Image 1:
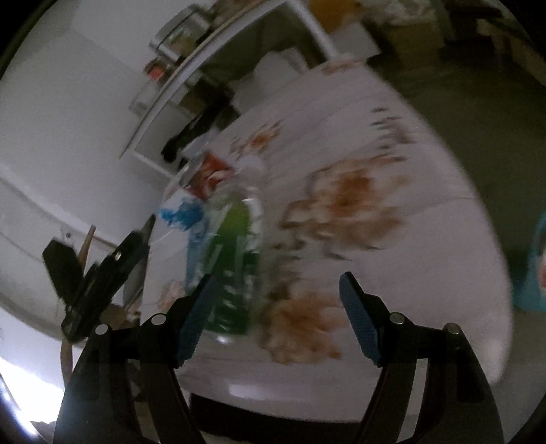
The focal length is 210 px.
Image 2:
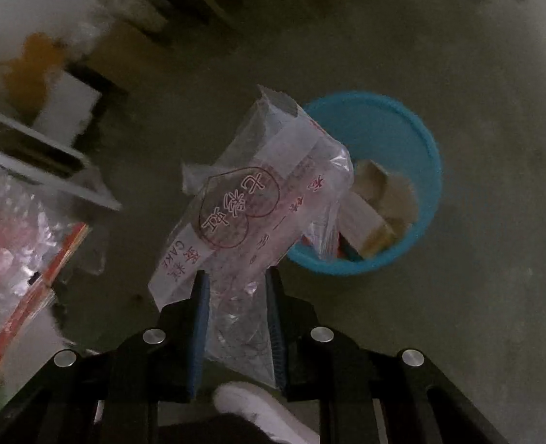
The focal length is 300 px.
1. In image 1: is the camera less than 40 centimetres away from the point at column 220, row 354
Yes.
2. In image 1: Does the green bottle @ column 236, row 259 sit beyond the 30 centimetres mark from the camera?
No.
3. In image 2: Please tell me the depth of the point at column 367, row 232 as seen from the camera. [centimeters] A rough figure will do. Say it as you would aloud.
Forty-two centimetres.
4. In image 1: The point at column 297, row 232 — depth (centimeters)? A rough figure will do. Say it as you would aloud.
Twenty-three centimetres.
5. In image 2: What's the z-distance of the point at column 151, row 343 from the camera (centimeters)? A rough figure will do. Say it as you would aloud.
Seven centimetres.
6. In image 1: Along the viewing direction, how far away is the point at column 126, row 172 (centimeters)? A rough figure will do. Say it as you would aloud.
One hundred thirty-seven centimetres.
